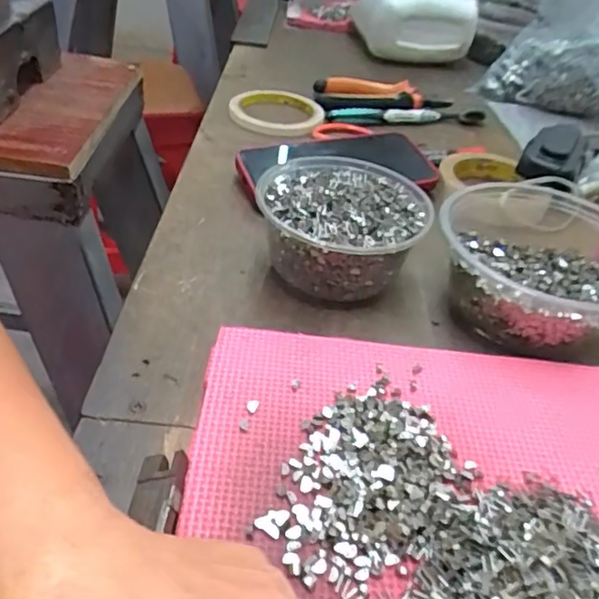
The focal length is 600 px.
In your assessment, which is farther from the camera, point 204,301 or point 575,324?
point 204,301

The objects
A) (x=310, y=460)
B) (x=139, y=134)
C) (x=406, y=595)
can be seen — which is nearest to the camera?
(x=406, y=595)

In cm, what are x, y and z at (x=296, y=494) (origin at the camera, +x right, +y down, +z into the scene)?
(-0.1, 8.7, 26.8)

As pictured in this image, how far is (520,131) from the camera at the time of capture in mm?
737

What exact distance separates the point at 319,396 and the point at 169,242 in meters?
0.183

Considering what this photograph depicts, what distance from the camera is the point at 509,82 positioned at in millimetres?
726

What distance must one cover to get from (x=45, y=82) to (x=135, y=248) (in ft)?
1.157

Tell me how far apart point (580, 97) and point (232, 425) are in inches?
24.14

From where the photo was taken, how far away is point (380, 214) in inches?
14.74

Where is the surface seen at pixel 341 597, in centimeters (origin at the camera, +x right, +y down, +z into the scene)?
(1.7, 11.7, 23.5)

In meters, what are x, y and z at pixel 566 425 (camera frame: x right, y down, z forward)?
(0.142, 0.067, 0.317)

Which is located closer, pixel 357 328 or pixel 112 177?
pixel 357 328

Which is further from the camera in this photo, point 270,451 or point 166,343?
point 166,343

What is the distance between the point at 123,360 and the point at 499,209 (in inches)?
12.85

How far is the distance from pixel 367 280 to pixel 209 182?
0.197 metres

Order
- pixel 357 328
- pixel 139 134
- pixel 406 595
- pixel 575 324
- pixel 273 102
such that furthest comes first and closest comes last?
pixel 139 134
pixel 273 102
pixel 357 328
pixel 575 324
pixel 406 595

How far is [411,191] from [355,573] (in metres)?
0.258

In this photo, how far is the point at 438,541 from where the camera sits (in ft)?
0.827

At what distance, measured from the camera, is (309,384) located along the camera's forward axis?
1.050 feet

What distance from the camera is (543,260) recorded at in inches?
16.76

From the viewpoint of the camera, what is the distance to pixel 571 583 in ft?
0.727

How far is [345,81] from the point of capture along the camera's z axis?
25.84 inches

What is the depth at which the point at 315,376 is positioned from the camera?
326mm
